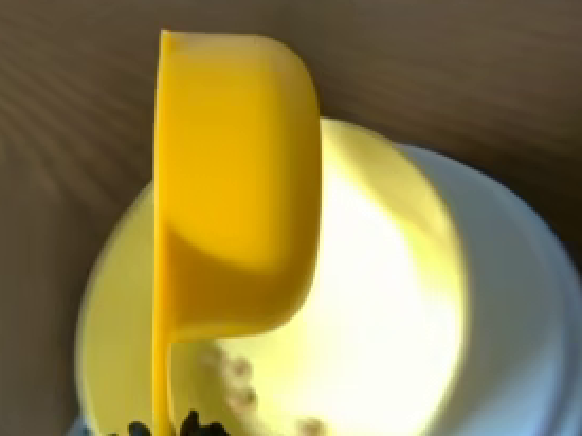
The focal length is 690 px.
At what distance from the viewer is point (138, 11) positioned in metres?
0.421

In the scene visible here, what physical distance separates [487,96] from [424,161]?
64mm

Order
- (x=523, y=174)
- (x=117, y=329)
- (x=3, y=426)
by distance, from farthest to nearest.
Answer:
(x=3, y=426), (x=523, y=174), (x=117, y=329)

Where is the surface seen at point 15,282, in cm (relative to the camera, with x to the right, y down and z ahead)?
(-15.3, 3.6, 36.3)

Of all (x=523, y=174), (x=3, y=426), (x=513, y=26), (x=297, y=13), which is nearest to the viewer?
(x=523, y=174)

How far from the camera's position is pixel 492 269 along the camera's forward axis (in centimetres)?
21.2

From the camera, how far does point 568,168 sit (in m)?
0.260

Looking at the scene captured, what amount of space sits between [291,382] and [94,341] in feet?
0.206

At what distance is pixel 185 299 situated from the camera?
10.3cm

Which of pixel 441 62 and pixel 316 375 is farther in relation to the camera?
pixel 441 62

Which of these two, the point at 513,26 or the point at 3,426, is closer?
the point at 513,26

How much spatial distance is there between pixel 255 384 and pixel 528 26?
17.9 cm

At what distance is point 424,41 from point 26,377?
0.244 m

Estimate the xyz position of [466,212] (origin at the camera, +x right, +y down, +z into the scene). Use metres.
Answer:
(0.051, -0.001, 0.223)

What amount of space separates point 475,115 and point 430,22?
5.5 cm

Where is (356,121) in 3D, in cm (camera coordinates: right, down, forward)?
(2.6, -4.1, 30.8)

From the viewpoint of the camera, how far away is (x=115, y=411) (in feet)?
0.662

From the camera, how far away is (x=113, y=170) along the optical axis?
1.205 ft

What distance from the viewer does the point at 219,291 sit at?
0.342 feet

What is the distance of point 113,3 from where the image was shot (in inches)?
17.34

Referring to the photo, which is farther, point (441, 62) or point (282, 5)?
point (282, 5)

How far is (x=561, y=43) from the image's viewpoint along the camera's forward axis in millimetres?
284

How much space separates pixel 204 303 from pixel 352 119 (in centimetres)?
21.7
